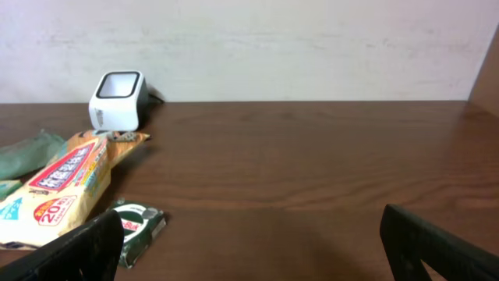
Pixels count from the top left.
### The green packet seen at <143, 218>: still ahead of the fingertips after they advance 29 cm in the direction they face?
no

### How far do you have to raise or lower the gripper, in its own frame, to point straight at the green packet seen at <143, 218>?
down by 12.2 cm

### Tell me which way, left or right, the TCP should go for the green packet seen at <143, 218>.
left

